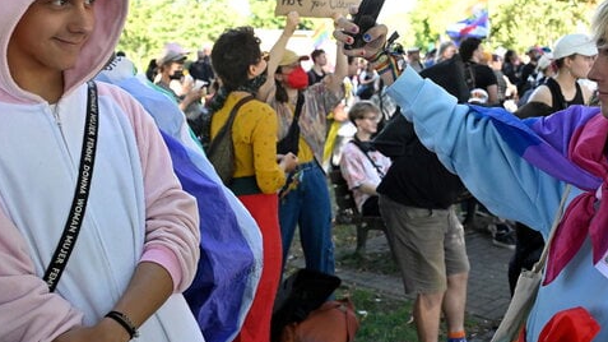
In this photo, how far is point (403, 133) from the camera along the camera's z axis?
4090 mm

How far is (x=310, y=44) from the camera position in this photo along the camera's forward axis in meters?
16.0

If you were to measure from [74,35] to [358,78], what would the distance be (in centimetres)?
1515

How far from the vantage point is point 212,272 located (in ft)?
6.14

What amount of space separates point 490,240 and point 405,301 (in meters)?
2.30

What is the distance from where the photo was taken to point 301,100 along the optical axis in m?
4.87

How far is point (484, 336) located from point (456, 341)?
62cm

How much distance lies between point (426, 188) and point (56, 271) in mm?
2785

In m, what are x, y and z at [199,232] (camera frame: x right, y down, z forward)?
(-0.26, 0.16, 1.82)

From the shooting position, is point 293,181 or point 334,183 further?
point 334,183

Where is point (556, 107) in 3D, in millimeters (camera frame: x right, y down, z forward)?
(1663, -417, 4537)

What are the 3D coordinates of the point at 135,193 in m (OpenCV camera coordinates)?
(-0.40, 0.05, 1.72)

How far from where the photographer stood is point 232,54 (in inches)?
159

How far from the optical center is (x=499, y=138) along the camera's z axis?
2.20m

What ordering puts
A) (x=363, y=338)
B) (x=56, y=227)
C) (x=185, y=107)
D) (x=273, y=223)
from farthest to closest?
(x=185, y=107) → (x=363, y=338) → (x=273, y=223) → (x=56, y=227)

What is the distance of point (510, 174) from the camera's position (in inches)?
87.2

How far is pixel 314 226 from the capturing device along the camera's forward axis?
193 inches

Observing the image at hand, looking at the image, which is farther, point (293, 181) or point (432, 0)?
point (432, 0)

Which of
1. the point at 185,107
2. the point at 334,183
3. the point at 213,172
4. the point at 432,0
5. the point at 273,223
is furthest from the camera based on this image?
the point at 432,0

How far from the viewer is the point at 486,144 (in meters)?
2.23

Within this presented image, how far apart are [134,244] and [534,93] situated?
3.67 meters

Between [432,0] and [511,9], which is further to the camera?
[432,0]

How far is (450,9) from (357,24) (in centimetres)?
3596
